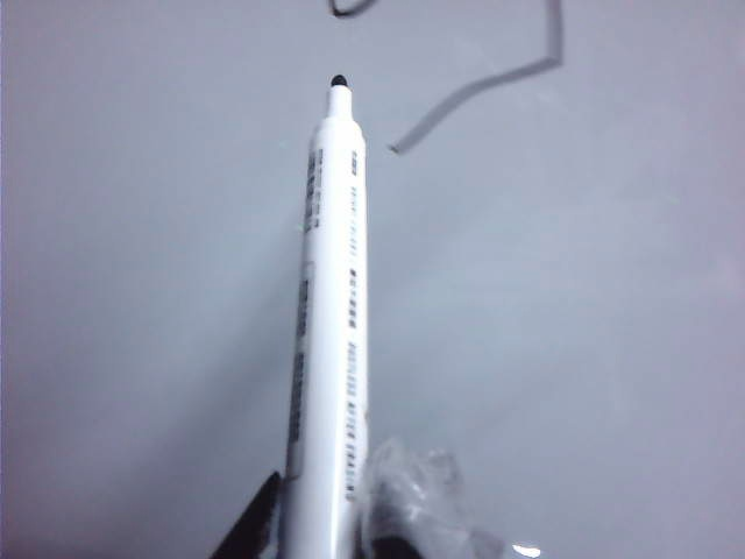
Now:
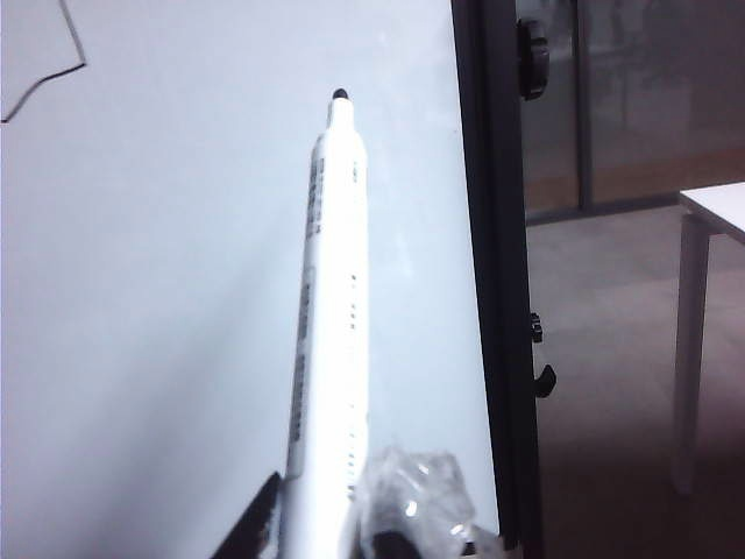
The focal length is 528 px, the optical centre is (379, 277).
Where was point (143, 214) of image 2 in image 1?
[564, 289]
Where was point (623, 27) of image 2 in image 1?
out of view
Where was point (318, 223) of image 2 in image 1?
moved
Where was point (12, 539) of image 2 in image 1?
out of view
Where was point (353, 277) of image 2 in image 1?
moved
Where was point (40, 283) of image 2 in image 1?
[390, 356]
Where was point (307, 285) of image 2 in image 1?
moved
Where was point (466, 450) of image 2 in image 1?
out of view
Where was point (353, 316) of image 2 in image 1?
moved
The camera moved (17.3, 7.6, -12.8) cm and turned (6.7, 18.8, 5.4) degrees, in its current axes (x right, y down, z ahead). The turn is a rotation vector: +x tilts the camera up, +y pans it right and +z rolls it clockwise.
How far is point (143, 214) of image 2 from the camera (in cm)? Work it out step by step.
Same point in image 1: (564, 289)
Lens distortion: small
Corrected for the turn = (564, 289) rotated by (-6.7, -18.8, -5.4) degrees = (388, 340)
Shift in x = 388 - 143 = 245 px
Pixels from centre = 388 - 379 = 9 px
Depth = (focal length · move right - pixels from centre · move ahead) / shift = (528 · 17.3 - 9 · (-12.8)) / 245 = (9134.4 - (-115.2)) / 245 = 9249.6 / 245 = 37.8 cm
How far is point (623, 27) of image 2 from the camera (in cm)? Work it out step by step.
Same point in image 1: out of view, so can't triangulate
Estimated depth ≈ 268.1 cm
